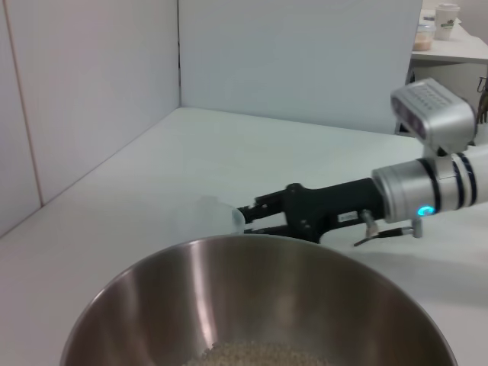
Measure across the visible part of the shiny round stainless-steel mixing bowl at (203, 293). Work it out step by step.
Actual size ≈ 20.4 cm
Edges: (93, 300), (412, 300)
Apparent size = 412 - 93 = 319 px
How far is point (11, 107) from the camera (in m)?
0.48
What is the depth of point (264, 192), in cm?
60.7
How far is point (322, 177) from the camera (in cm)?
64.9
